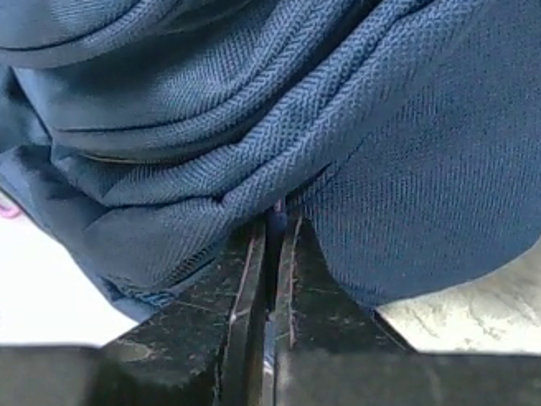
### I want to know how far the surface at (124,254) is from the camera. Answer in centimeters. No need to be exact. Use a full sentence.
The range from the camera to the surface at (124,254) is 16cm.

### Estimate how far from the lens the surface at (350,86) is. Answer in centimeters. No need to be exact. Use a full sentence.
From the look of it, the surface at (350,86) is 12cm from the camera.

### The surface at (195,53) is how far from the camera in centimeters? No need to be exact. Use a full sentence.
The surface at (195,53) is at a depth of 13cm.

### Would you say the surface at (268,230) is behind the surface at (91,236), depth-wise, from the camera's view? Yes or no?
No.

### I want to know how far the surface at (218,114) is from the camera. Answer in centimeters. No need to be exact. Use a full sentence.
The distance between the lens and the surface at (218,114) is 13cm.

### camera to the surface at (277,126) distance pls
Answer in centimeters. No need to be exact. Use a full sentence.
The camera is separated from the surface at (277,126) by 13cm.

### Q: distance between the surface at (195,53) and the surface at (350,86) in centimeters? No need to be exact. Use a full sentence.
The distance of the surface at (195,53) from the surface at (350,86) is about 3cm.

